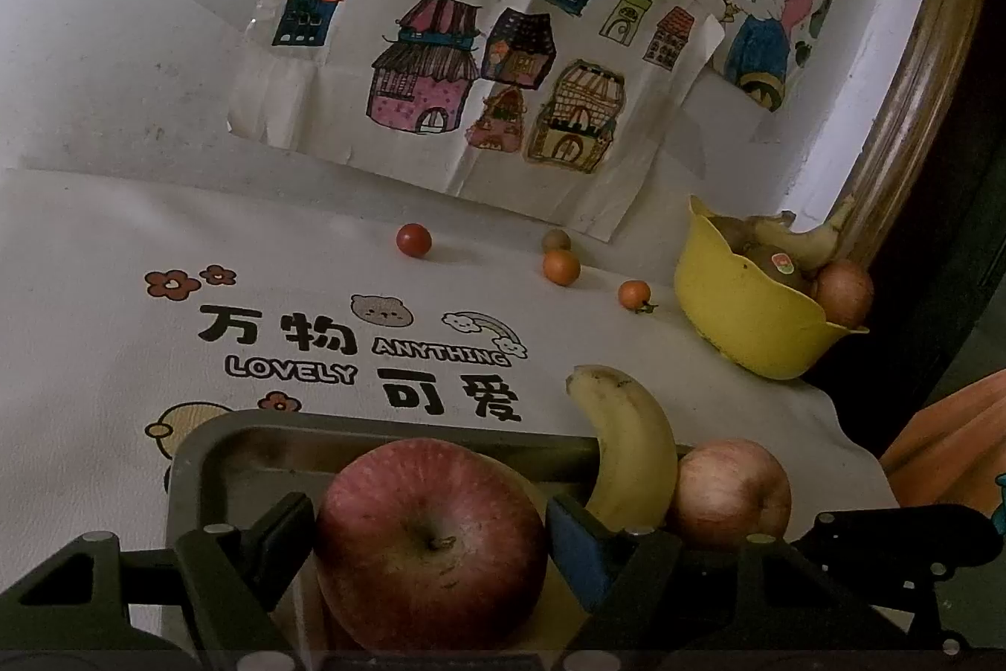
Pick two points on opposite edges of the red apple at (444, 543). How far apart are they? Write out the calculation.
Physical span ~ 5.8 cm
Endpoints: (316, 547), (545, 541)
Apparent span = sqrt((545 - 316)**2 + (547 - 541)**2) = 229 px
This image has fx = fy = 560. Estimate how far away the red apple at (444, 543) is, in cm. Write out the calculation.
Depth = focal length * physical span / apparent span = 560 * 5.8 / 229 = 14.2 cm
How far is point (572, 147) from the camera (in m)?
0.444
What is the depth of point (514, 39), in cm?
36.7
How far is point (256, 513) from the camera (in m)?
0.192
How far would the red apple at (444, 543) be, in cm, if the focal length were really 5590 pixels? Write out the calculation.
Depth = focal length * physical span / apparent span = 5590 * 5.8 / 229 = 141.6 cm
